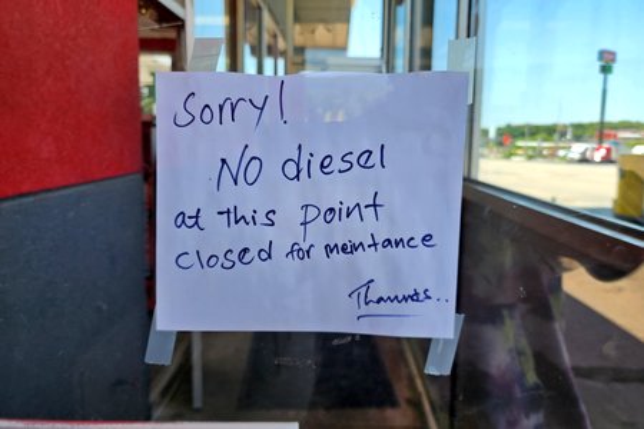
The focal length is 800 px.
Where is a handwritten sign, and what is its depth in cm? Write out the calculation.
Pixel: (309, 202)
Edges: (158, 205), (458, 199)
Apparent span = √((458 − 158)² + (205 − 199)²) = 300 px
True span ≈ 25.7 cm
Depth = focal length × true span / apparent span = 800 × 25.7 / 300 = 68.5 cm
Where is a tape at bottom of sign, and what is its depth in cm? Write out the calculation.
Pixel: (444, 351)
Edges: (432, 373), (462, 315)
Apparent span = √((462 − 432)² + (373 − 315)²) = 65 px
True span ≈ 5.9 cm
Depth = focal length × true span / apparent span = 800 × 5.9 / 65 = 72.6 cm
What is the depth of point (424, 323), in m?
0.695
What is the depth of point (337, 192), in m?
0.687
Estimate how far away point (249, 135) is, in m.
0.682
